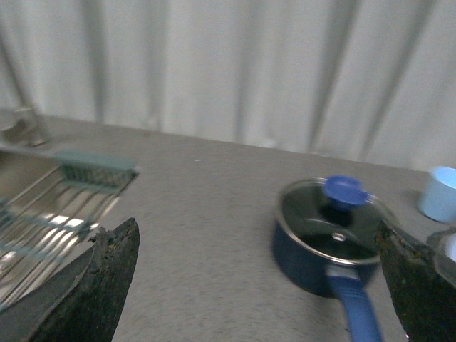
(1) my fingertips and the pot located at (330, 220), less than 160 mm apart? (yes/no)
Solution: no
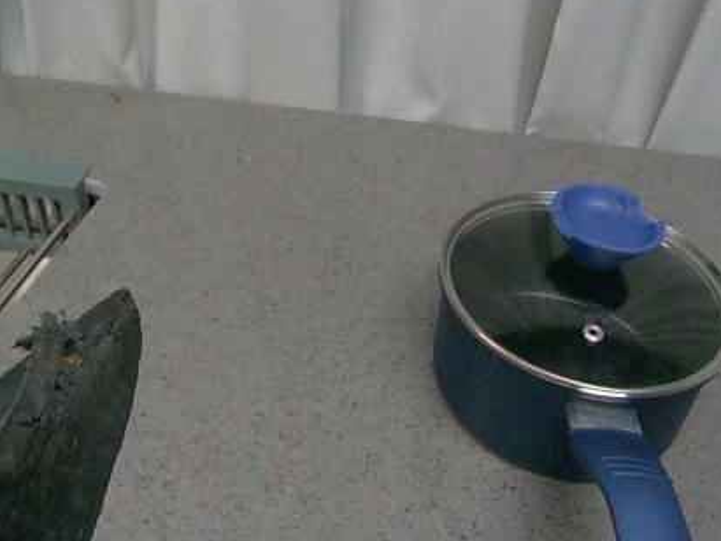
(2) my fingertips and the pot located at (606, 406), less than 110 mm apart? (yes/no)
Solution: no
